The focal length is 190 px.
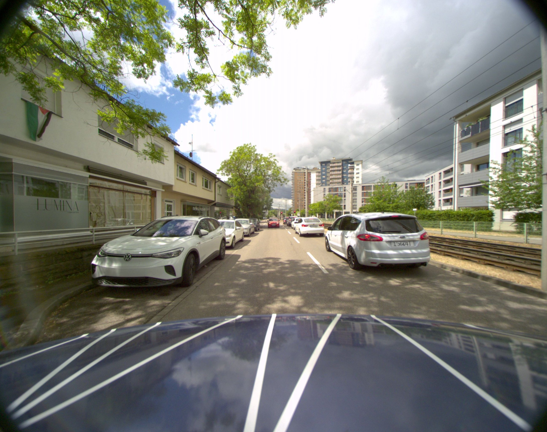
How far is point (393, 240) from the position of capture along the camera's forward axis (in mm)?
4573

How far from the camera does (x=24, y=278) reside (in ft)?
11.8

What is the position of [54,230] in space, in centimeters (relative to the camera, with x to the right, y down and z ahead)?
(-816, 47, 714)

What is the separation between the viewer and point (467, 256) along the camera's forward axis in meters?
8.44

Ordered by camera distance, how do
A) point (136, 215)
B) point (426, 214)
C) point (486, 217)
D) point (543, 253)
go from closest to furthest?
point (543, 253) → point (136, 215) → point (486, 217) → point (426, 214)

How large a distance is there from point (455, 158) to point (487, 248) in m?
19.9

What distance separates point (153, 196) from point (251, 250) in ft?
29.5

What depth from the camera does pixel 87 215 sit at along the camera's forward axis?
841 centimetres

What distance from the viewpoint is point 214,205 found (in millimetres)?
27039

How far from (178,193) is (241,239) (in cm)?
764

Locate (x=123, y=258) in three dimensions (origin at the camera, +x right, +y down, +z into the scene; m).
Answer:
(-2.92, 0.79, 3.71)

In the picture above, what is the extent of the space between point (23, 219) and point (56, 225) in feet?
4.43

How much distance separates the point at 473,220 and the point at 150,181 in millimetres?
26931

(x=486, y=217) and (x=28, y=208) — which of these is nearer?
(x=28, y=208)

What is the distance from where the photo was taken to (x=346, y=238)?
19.2ft

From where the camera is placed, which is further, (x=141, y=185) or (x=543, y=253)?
(x=141, y=185)

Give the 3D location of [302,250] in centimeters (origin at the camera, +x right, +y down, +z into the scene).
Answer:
(145, 164, 990)

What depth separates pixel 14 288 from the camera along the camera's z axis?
3463 mm

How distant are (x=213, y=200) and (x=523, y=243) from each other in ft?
81.5

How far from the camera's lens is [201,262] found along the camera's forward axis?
202 inches

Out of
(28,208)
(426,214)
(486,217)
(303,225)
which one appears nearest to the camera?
(28,208)

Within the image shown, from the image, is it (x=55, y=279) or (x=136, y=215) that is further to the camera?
(x=136, y=215)

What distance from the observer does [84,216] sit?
8.31 meters
